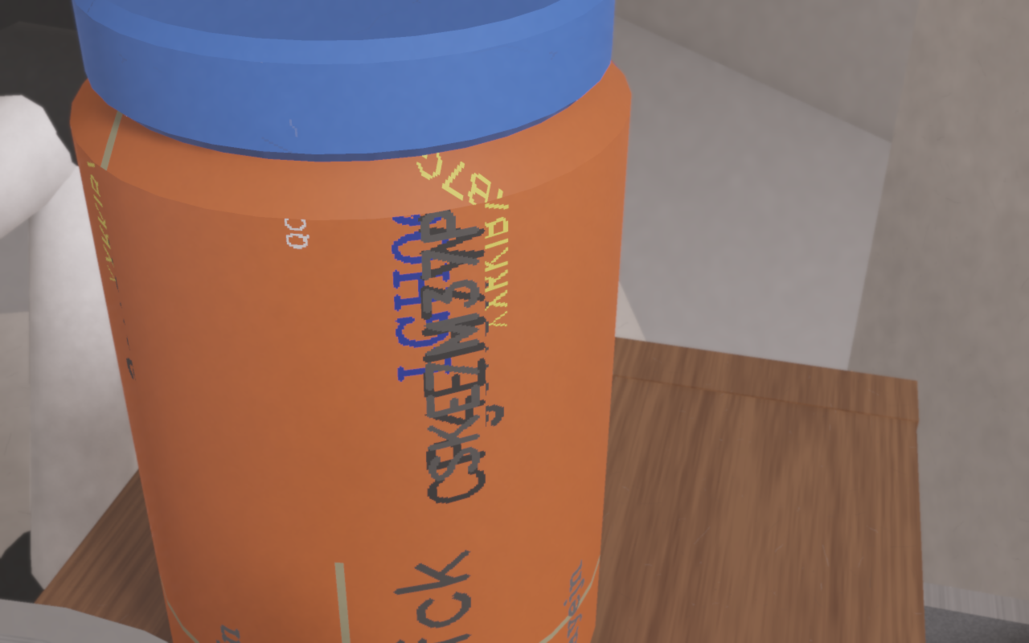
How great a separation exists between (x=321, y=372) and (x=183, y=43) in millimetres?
43

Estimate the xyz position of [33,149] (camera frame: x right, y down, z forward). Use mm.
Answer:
(-242, -87, 624)

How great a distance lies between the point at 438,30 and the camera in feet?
0.467

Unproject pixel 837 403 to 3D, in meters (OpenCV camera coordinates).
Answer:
(0.077, 0.019, 0.296)

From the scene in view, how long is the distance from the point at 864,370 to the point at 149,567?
54.15 inches

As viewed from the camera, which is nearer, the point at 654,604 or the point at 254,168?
the point at 254,168

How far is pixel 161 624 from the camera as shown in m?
0.235

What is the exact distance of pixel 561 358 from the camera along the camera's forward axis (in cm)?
17.3

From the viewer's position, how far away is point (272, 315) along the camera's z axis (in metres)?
0.154

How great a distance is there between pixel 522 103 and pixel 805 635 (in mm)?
132

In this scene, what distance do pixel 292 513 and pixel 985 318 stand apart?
1174mm

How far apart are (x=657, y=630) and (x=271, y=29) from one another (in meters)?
0.142

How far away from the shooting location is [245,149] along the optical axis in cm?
14.5

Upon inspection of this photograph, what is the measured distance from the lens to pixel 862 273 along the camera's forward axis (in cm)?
295.7

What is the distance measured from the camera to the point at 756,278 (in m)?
2.933

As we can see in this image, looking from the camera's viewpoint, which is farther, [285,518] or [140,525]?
[140,525]

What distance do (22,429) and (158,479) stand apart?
1063 mm

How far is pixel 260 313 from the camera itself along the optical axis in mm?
154

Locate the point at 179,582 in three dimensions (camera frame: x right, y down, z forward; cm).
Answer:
(-5.3, 4.1, 19.6)

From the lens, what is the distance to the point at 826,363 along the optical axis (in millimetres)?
2643

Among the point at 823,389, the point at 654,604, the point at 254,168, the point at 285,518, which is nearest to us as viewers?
the point at 254,168

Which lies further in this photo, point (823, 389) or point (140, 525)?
point (823, 389)

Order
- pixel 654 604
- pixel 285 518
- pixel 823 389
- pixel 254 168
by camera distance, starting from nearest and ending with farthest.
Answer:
pixel 254 168 → pixel 285 518 → pixel 654 604 → pixel 823 389
